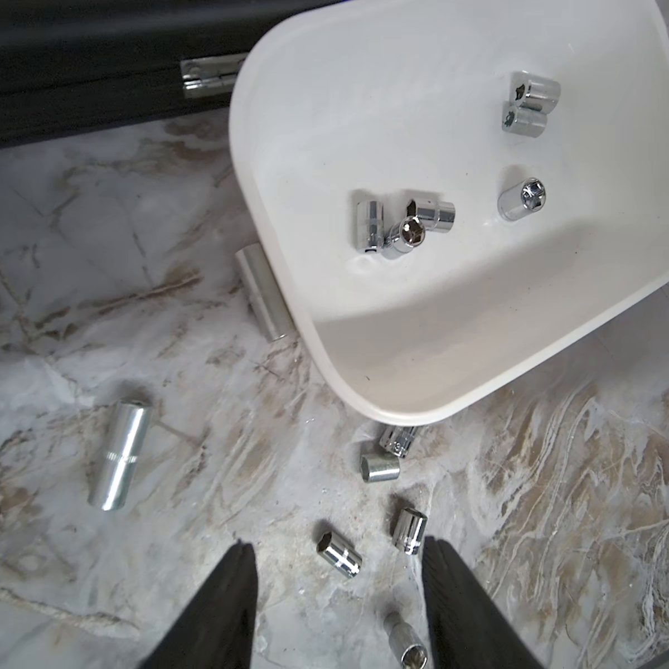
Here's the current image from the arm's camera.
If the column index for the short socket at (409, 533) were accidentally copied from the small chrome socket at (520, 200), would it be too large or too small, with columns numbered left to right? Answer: too large
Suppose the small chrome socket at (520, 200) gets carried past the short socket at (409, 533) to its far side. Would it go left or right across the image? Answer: left
